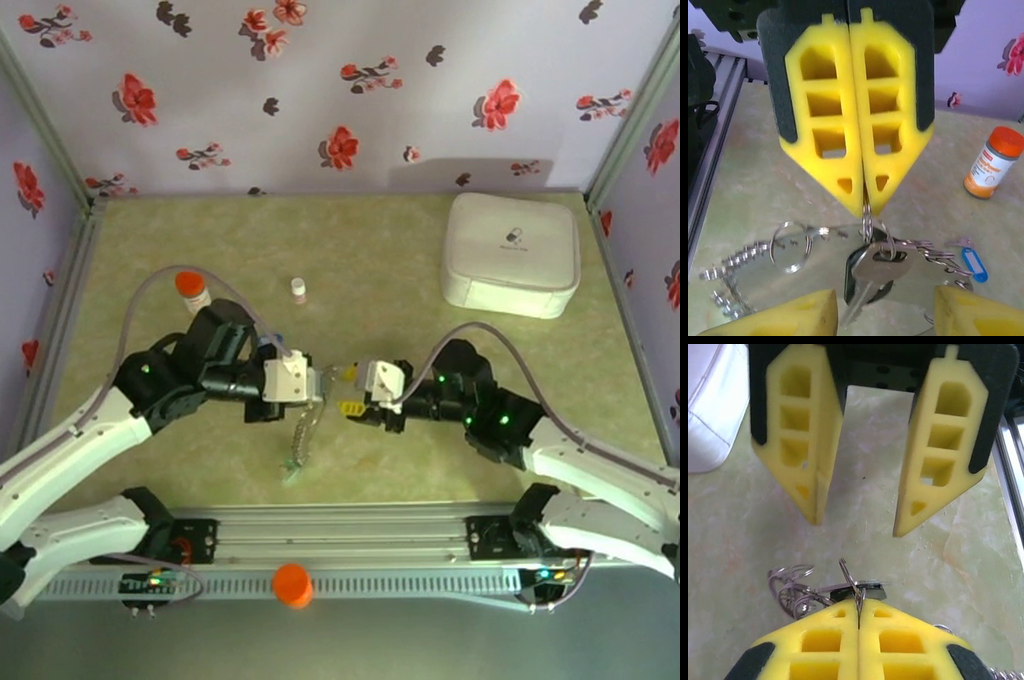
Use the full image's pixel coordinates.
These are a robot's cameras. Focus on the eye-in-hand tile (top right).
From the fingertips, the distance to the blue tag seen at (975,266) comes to 31.4 centimeters.
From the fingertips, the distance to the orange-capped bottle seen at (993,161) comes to 38.7 centimeters.
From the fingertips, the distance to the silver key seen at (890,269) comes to 2.1 centimeters.
